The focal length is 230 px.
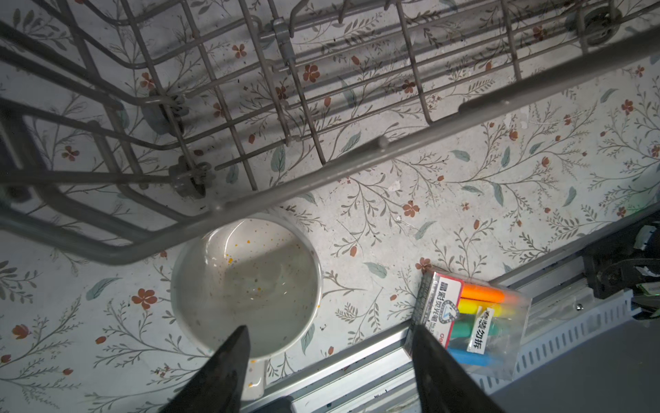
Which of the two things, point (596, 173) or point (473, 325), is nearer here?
point (473, 325)

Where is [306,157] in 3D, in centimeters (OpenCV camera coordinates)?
(-2.5, -4.6, 23.4)

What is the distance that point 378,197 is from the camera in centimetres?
25.1

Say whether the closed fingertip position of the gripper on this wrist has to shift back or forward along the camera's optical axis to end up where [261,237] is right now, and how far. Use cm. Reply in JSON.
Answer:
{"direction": "forward", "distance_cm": 12.8}

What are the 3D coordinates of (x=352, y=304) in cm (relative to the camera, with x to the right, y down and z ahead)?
(2.5, 10.0, 25.5)

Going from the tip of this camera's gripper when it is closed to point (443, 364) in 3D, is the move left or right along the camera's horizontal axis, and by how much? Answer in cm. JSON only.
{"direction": "right", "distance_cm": 3.6}

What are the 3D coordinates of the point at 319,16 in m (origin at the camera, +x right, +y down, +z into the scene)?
(-0.011, -0.174, 0.226)

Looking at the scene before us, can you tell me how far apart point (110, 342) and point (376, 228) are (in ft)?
0.903

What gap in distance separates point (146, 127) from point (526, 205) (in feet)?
1.378

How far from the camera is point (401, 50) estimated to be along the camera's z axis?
244mm

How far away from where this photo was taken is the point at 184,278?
13.9 cm

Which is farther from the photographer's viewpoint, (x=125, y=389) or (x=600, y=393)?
(x=600, y=393)

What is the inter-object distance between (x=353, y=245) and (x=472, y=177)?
0.159 metres

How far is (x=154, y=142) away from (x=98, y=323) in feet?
0.531

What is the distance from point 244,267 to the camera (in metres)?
0.221

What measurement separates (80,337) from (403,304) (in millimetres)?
316

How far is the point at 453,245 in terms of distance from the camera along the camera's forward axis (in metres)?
0.272

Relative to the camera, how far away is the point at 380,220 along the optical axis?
0.253 m

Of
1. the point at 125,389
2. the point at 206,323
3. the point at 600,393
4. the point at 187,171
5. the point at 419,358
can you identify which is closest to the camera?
the point at 419,358

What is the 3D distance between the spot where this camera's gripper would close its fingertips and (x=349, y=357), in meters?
0.198

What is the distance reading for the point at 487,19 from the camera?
0.259 m

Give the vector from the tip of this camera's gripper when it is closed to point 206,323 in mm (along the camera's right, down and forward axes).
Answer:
(-80, 20, 56)

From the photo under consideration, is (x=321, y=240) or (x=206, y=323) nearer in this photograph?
(x=206, y=323)

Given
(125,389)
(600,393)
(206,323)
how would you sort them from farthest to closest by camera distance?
1. (600,393)
2. (125,389)
3. (206,323)

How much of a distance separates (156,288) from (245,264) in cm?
8.5

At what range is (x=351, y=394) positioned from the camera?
0.263m

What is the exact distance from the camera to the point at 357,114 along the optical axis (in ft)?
0.789
